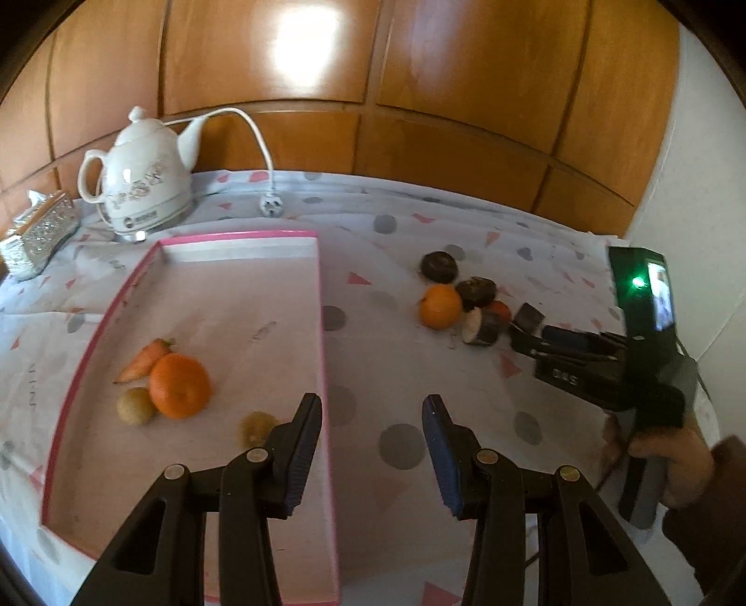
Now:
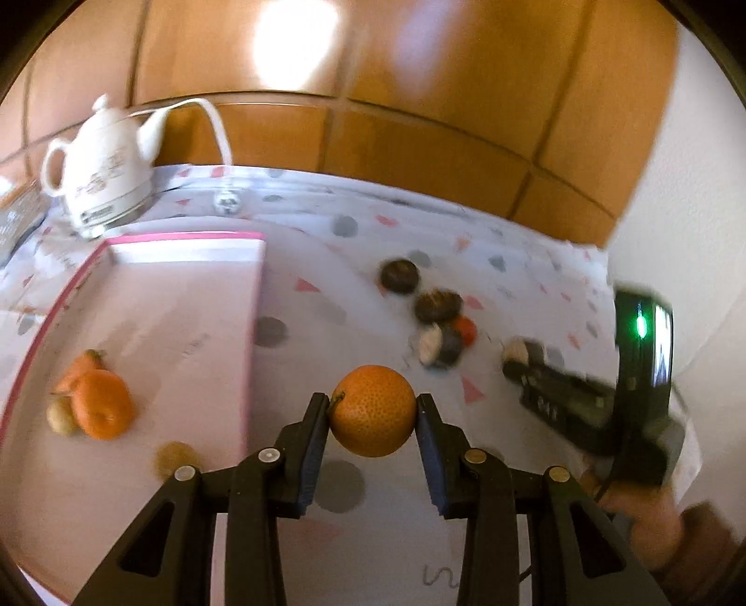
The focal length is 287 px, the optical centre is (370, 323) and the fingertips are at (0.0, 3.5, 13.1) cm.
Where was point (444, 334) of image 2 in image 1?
[484, 316]
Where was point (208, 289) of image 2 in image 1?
[268, 282]
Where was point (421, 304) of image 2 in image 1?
[461, 291]
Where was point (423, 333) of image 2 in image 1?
[465, 316]
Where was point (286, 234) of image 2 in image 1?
[334, 232]
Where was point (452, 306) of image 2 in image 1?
[489, 292]
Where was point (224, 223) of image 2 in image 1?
[275, 223]
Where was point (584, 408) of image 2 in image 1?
[600, 368]
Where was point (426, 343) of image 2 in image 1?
[468, 324]
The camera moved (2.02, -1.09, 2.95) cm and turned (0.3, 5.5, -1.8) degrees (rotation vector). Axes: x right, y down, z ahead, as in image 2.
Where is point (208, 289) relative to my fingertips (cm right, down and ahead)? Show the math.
Match in image 1: (268, 282)
Lens distortion: too large to triangulate
Depth ≈ 21.4 cm
Right of the camera ≈ -13.7 cm
Down from the camera ≈ -2.9 cm
Offset = (right, down, depth) - fingertips = (-13.7, -2.9, 21.4) - (0.0, 3.5, 13.1) = (-13.7, -6.4, 8.3) cm
Would closing now pinch that exact spot? no
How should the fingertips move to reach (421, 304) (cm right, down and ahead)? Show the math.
Match in image 1: (461, 291)
Lens distortion: too large to triangulate
Depth ≈ 25.2 cm
Right of the camera ≈ 4.6 cm
Down from the camera ≈ -1.8 cm
Offset = (right, down, depth) - fingertips = (4.6, -1.8, 25.2) - (0.0, 3.5, 13.1) = (4.6, -5.3, 12.1) cm
Would closing now pinch that exact spot? no
